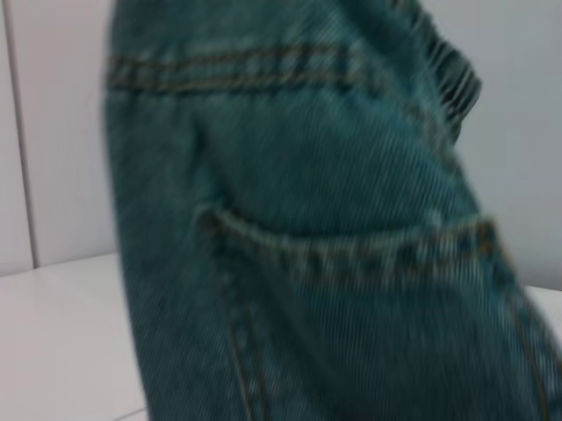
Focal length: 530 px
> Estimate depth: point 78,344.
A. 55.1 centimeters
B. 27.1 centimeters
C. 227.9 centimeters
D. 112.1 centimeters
A.
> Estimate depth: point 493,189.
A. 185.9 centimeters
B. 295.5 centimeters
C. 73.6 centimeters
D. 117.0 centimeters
C.
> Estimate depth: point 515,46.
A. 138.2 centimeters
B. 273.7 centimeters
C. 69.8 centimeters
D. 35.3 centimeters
C.
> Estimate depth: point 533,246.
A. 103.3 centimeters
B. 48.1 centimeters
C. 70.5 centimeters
C.
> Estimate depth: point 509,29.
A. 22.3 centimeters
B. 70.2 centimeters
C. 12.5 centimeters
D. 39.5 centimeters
B.
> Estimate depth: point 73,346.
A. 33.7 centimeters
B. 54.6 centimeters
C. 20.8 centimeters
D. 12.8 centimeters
B.
